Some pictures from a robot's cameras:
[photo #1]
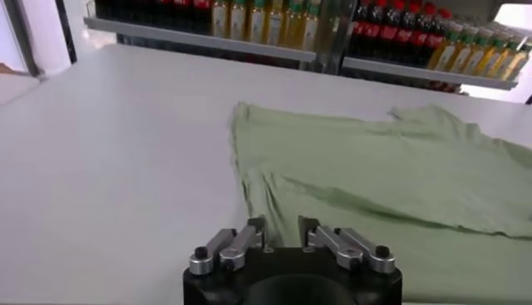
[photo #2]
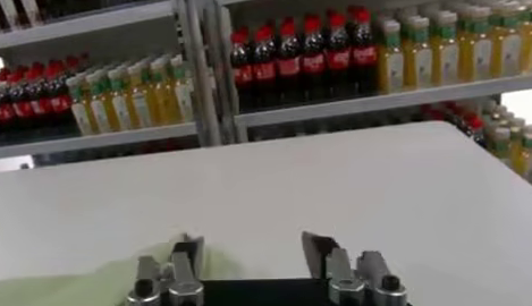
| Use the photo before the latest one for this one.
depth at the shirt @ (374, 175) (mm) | 395 |
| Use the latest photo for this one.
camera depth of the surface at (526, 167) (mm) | 1126 |
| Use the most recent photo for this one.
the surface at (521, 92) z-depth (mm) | 1467 |
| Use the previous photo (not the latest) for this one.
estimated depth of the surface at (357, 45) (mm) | 1149 |
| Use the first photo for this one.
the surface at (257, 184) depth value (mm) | 333 |
